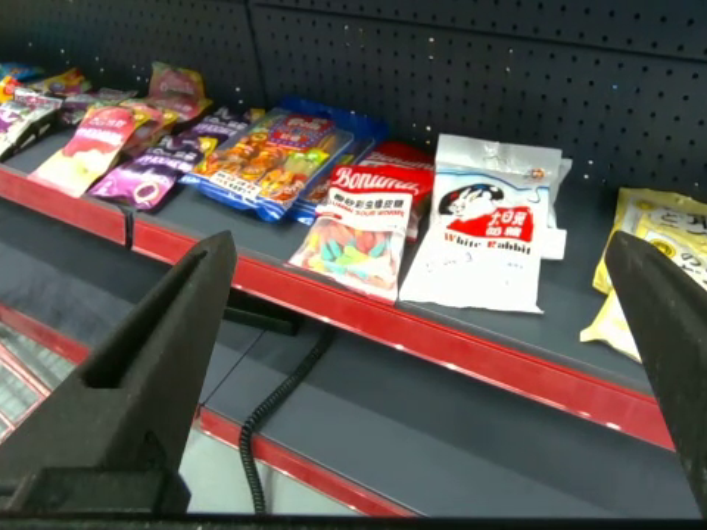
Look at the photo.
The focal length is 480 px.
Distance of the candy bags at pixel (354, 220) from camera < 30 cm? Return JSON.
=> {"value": false}
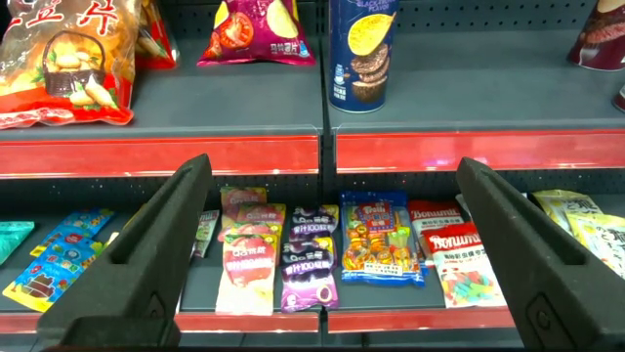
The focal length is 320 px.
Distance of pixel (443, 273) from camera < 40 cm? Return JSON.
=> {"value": false}
